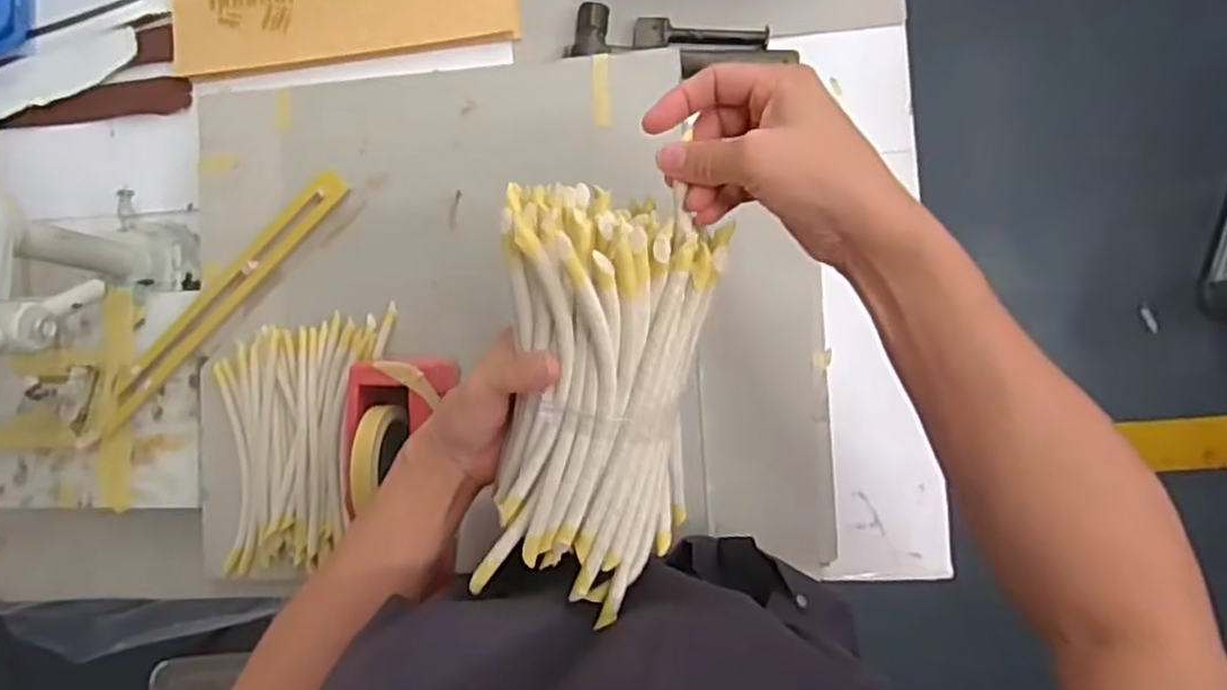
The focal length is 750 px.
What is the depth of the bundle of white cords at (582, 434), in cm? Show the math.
Edges: (677, 201), (604, 627)
True size ≈ 23.9 cm
Apparent size = √((677 - 604)² + (627 - 201)²) = 432 px
Distance = focal length · true size / apparent size = 750 · 23.9 / 432 = 41.5 cm
